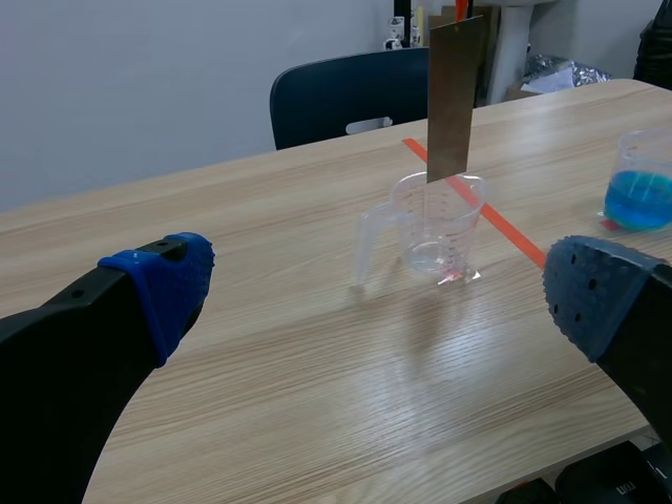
From the camera, point (x=473, y=360) is more distant than point (x=531, y=452) by 6.3 cm.
distance from point (x=524, y=431) to point (x=473, y=360) is roughly 6.9 cm
The range offset of point (x=650, y=102) beyond point (x=316, y=349) is 37.5 cm.
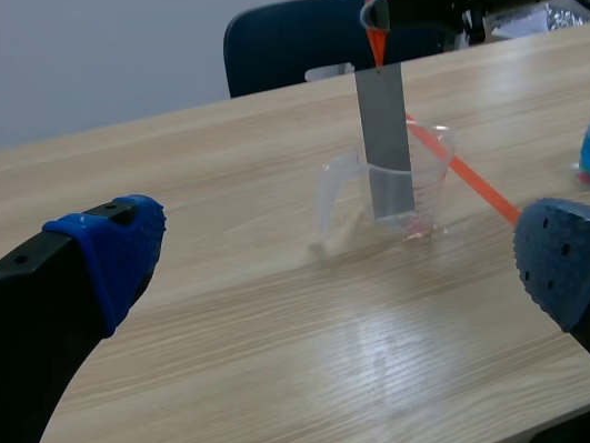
From the camera, point (x=363, y=158) is more distant than point (x=587, y=382) by 14.0 cm.
distance from point (x=241, y=268) to point (x=359, y=178) is roughly 14.1 cm
The range offset of point (x=260, y=77) beyond point (x=359, y=178) is 44.7 cm.
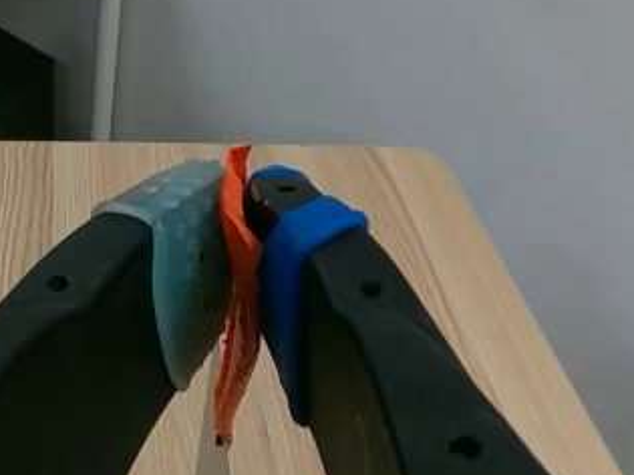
From the camera, point (x=381, y=125) is more distant than point (x=55, y=170) by 36.9 cm.
distance from point (x=282, y=37) to point (x=381, y=125) is roughly 18.0 cm
